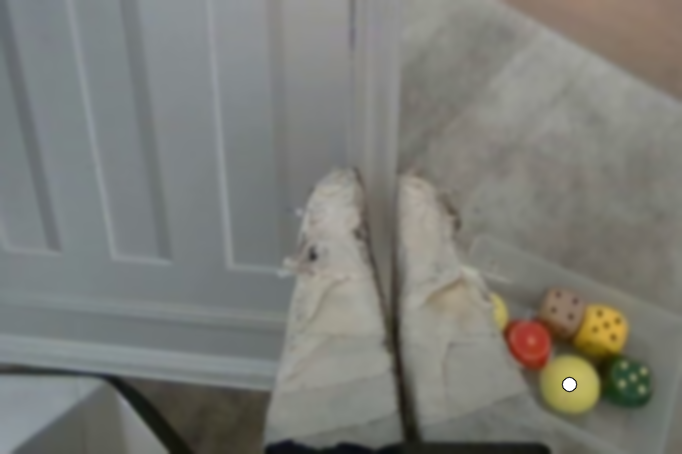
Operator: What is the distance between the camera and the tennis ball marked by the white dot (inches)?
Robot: It's roughly 24.5 inches from the lens.
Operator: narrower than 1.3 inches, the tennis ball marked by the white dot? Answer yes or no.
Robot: no
